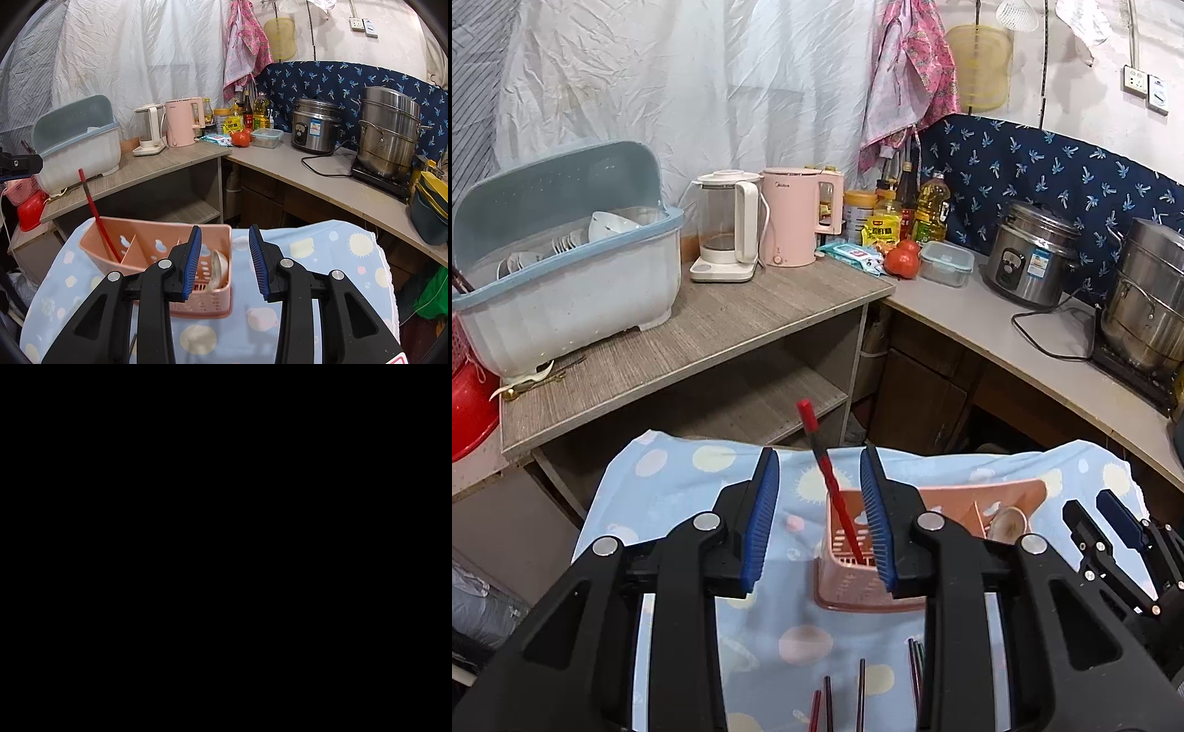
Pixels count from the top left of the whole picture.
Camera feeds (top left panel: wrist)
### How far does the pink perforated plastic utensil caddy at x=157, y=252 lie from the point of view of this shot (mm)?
Roughly 213 mm.

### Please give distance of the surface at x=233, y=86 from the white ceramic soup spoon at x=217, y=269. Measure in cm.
Roughly 118.8 cm.

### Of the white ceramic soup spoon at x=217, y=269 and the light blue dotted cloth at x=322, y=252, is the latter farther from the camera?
Yes.

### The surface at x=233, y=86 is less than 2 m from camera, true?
Yes.

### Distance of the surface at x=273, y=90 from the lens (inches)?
I'd say 42.2 in.

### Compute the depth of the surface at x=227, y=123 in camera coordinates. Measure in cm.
92.7 cm, roughly.

